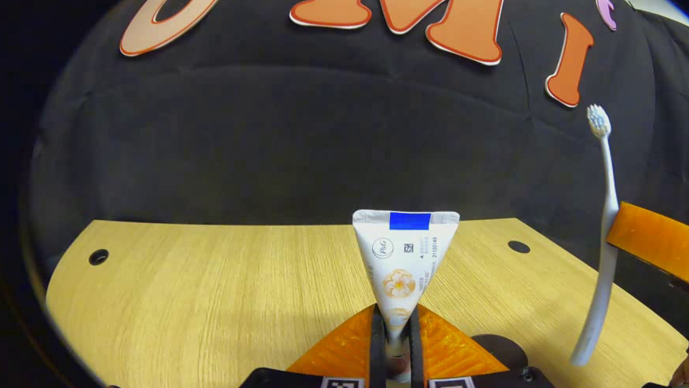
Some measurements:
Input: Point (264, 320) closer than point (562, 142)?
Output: yes
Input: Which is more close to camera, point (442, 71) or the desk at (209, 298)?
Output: That's the desk at (209, 298).
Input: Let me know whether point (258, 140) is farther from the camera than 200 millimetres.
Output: yes
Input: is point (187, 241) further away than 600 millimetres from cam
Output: no
